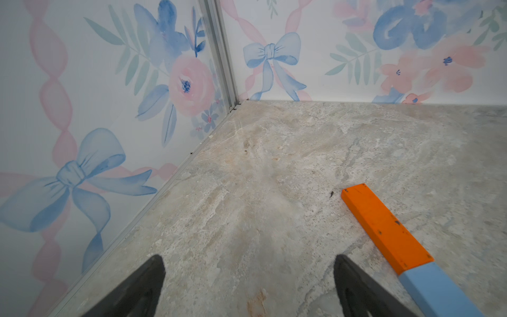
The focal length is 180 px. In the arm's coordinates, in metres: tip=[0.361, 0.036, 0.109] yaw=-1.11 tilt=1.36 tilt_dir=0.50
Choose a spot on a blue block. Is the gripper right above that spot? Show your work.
Blue block: at (439, 291)
Going straight down, the gripper lands at: (268, 313)
Offset right in the image: about 0.134 m
Offset up in the image: about 0.005 m
Image right, in the arm's axes = (cos(yaw), sin(yaw)) = (cos(-1.11), sin(-1.11)) = (0.445, -0.896)
Image up, in the arm's axes = (-sin(yaw), cos(yaw)) = (0.896, 0.445)
Move = offset right * image right + offset up * image up = 0.134 * (0.445, -0.896) + 0.005 * (0.896, 0.445) = (0.064, -0.118) m
Goal = tip + move = (0.361, 0.036) + (0.064, -0.118) = (0.425, -0.082) m
Length of the move = sqrt(0.064^2 + (-0.118)^2) = 0.134 m
Lined up (within 0.02 m)? 0.134 >= 0.02, so no
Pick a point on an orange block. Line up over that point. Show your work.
Orange block: at (384, 228)
Going straight down, the gripper lands at: (268, 313)
Offset right in the image: about 0.122 m
Offset up in the image: about 0.055 m
Image right, in the arm's axes = (cos(yaw), sin(yaw)) = (cos(-1.11), sin(-1.11)) = (0.445, -0.896)
Image up, in the arm's axes = (-sin(yaw), cos(yaw)) = (0.896, 0.445)
Move = offset right * image right + offset up * image up = 0.122 * (0.445, -0.896) + 0.055 * (0.896, 0.445) = (0.104, -0.085) m
Goal = tip + move = (0.361, 0.036) + (0.104, -0.085) = (0.465, -0.049) m
Length of the move = sqrt(0.104^2 + (-0.085)^2) = 0.134 m
Lined up before moving (within 0.02 m)? 0.134 >= 0.02, so no
